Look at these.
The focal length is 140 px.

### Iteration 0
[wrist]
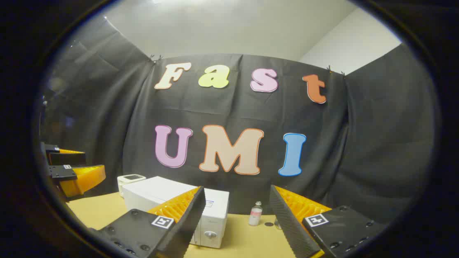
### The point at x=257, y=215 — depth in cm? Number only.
56.3


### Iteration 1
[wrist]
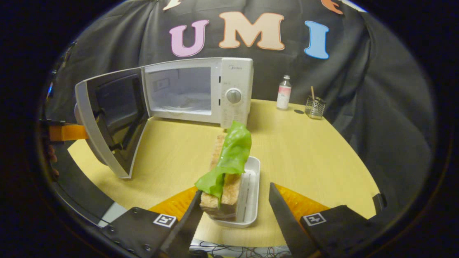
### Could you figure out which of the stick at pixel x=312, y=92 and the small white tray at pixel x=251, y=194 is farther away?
stick

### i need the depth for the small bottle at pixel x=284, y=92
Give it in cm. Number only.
57.4

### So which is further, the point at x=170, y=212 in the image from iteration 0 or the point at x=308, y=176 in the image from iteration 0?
point at x=308, y=176 in the image from iteration 0

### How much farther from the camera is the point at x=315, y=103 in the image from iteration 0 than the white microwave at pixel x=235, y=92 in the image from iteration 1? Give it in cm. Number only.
44.3

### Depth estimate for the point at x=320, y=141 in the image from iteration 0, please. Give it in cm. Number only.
73.0

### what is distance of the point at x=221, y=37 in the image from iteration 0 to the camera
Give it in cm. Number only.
155.2

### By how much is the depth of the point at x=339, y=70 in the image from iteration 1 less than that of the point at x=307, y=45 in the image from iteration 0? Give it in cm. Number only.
100.3

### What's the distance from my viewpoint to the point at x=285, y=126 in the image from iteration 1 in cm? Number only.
48.0

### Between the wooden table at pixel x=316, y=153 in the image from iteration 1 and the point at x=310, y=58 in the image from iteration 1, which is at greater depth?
point at x=310, y=58 in the image from iteration 1

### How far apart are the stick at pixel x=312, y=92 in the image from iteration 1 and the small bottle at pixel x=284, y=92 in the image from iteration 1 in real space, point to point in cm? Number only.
17.7

